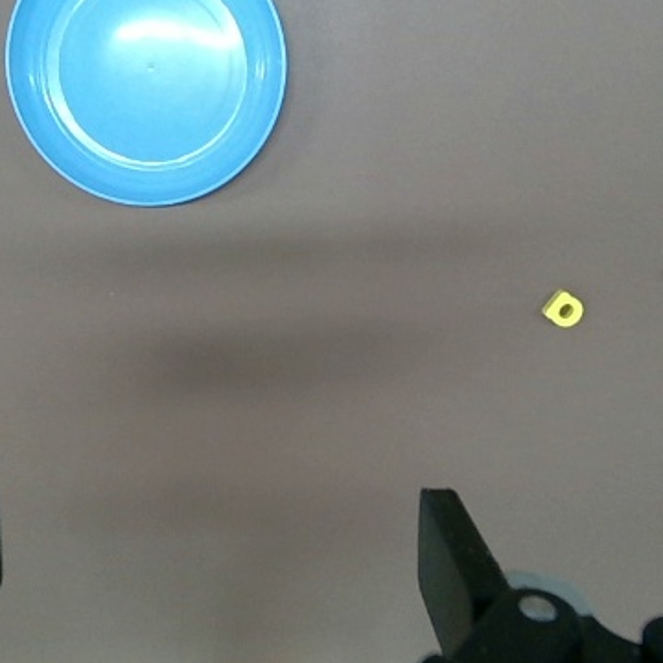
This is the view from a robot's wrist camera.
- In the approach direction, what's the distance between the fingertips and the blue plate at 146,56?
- 369 mm
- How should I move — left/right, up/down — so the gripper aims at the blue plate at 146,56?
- Left 70 mm; up 160 mm
